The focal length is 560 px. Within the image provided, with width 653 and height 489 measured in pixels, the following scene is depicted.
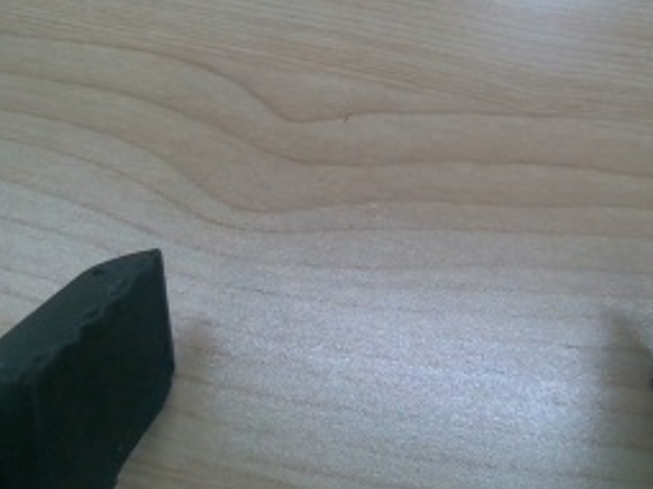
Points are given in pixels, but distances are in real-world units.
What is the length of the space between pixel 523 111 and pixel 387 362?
0.219 ft

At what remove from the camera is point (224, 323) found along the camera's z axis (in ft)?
0.35

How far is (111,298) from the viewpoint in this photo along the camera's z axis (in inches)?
2.90

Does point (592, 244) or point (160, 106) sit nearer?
point (592, 244)

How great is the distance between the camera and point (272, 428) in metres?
0.10

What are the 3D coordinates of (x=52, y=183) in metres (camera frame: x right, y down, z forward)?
(-0.059, -0.013, 0.124)

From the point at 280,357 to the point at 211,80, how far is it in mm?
70

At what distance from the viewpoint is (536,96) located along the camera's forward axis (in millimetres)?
127

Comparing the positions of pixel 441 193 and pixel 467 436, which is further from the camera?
pixel 441 193

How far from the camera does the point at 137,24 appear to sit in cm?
14.5

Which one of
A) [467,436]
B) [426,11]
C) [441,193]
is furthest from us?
[426,11]

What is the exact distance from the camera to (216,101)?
132 mm

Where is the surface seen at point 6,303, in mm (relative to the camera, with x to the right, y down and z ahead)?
(-61, 11, 111)

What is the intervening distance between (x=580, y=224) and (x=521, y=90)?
0.120 ft

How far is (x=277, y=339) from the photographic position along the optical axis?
0.10 m

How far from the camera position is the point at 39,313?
71 millimetres

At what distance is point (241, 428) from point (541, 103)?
9.5cm

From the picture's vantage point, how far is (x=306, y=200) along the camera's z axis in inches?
4.62

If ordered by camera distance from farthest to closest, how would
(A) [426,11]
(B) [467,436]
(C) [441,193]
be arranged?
1. (A) [426,11]
2. (C) [441,193]
3. (B) [467,436]

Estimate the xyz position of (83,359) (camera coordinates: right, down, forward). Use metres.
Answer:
(-0.028, 0.013, 0.067)

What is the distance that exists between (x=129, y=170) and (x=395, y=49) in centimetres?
6.9

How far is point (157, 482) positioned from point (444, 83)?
10.2 cm

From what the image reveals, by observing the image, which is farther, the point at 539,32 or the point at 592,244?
the point at 539,32
